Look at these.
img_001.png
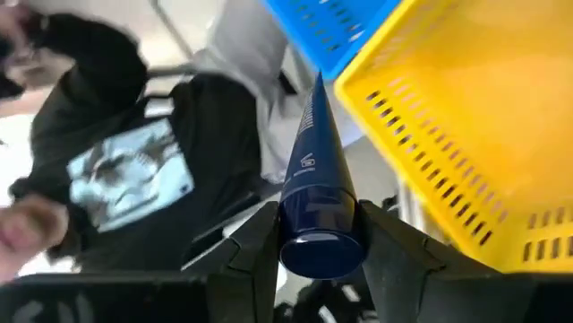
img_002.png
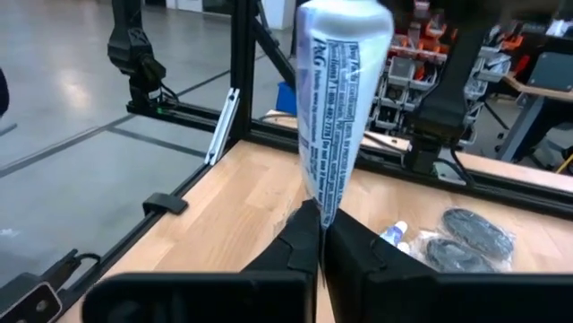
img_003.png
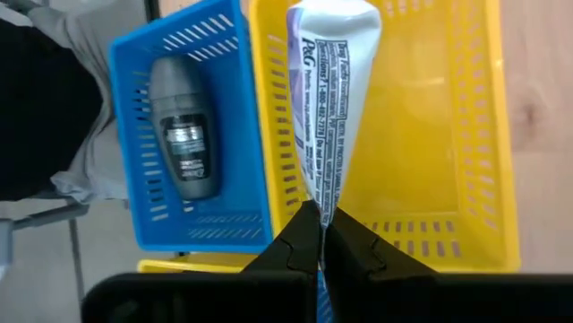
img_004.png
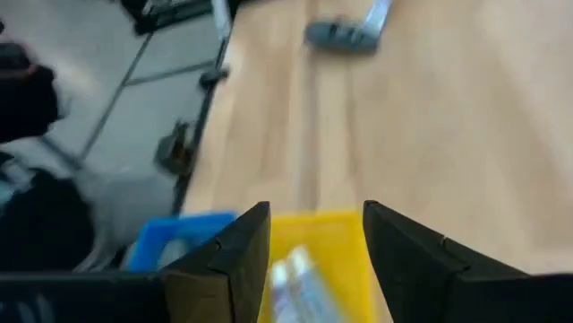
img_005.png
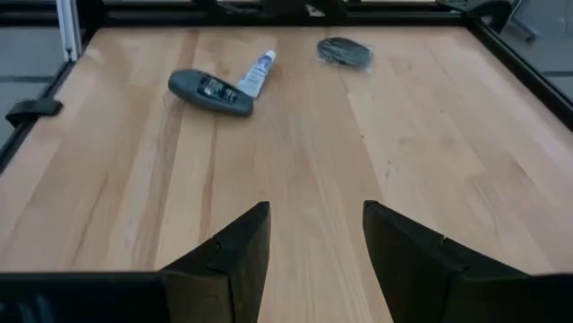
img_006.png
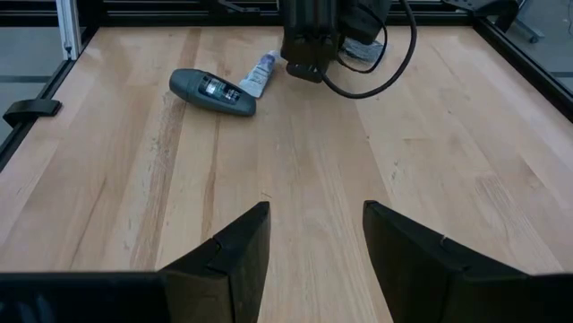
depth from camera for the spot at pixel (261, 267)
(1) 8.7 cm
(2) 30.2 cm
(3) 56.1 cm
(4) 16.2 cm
1
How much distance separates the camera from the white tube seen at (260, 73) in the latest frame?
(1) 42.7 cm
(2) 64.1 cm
1
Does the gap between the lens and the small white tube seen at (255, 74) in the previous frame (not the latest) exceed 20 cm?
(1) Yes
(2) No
1
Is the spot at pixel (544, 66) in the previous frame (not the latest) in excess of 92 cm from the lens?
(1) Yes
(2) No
1
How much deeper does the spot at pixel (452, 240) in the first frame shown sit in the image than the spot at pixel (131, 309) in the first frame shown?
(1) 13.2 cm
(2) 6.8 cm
1
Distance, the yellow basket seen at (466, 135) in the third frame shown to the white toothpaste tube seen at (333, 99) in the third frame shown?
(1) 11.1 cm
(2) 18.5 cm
1
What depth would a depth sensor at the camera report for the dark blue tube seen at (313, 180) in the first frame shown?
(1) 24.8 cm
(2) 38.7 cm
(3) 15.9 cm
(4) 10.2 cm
4
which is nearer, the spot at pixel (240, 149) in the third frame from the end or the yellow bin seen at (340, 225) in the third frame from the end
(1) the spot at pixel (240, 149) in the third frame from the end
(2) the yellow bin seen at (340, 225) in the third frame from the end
2
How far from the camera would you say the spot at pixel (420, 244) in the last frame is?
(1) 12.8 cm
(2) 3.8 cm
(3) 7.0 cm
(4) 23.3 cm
3
